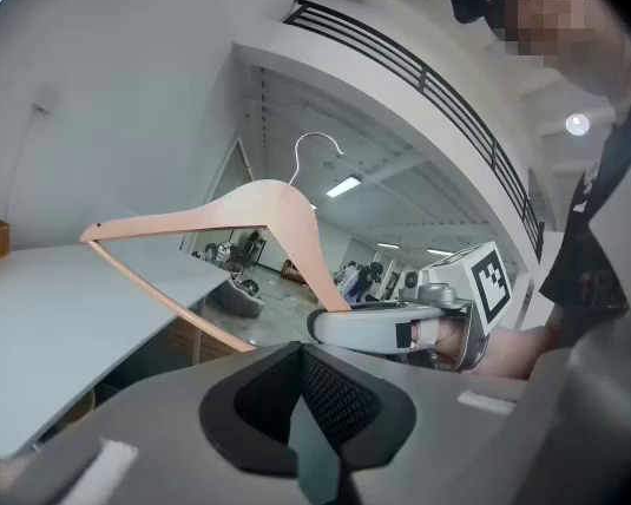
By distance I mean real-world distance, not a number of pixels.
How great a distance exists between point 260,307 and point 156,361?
184.0cm

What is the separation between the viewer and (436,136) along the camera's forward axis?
134.5 cm

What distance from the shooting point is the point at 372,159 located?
7.995ft

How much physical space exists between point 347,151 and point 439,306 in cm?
285.8

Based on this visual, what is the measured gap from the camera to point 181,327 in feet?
4.500

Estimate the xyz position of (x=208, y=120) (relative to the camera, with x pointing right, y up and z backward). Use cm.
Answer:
(-92.7, 119.4, -122.2)

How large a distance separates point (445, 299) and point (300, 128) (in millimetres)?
2854

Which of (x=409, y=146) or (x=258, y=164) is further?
(x=258, y=164)

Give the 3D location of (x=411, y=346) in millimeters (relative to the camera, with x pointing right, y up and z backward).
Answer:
(77, -74, -124)

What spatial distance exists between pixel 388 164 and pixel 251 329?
3015mm

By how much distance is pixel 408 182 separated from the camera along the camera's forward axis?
257.5cm

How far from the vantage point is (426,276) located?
176 millimetres

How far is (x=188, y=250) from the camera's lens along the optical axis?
76.77 inches

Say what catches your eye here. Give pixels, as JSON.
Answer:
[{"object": "hanger", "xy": [264, 212]}]

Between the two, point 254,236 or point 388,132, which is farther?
point 254,236

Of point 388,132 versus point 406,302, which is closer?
point 406,302

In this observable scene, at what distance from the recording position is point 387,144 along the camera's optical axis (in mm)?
1979

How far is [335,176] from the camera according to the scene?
340.1cm
